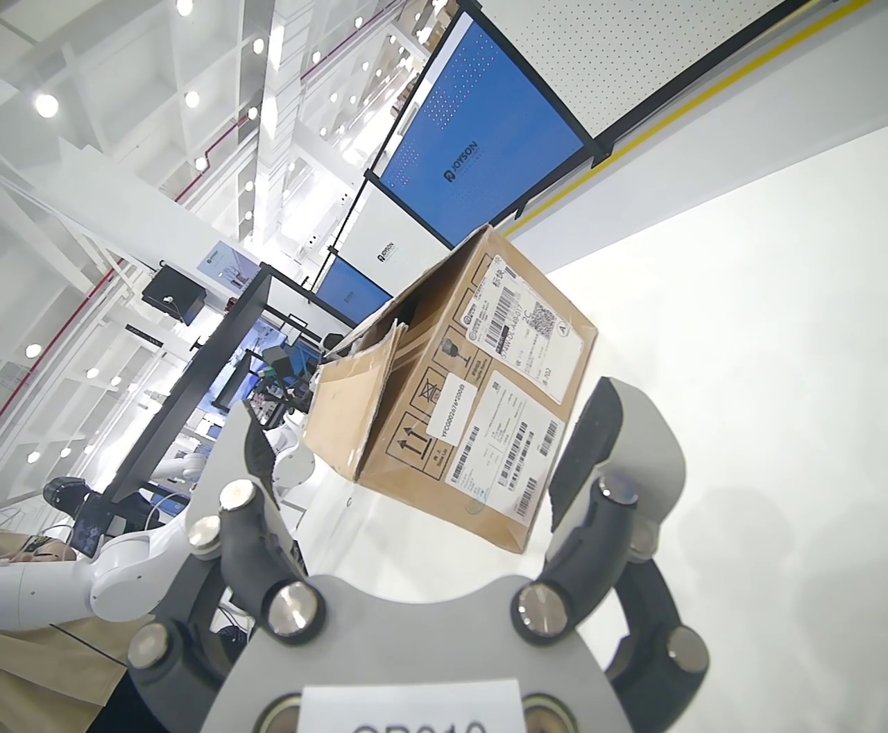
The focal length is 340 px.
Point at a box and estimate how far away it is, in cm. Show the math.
Pixel: (472, 367)
Edge pixels: (404, 503), (517, 250)
Apparent size = √((517 - 404)² + (503 - 250)²) = 277 px
Actual size ≈ 23.3 cm
Distance = focal length · actual size / apparent size = 340 · 23.3 / 277 = 28.6 cm
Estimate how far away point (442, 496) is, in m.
0.25
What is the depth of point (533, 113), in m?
1.99
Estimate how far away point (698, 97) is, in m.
1.52
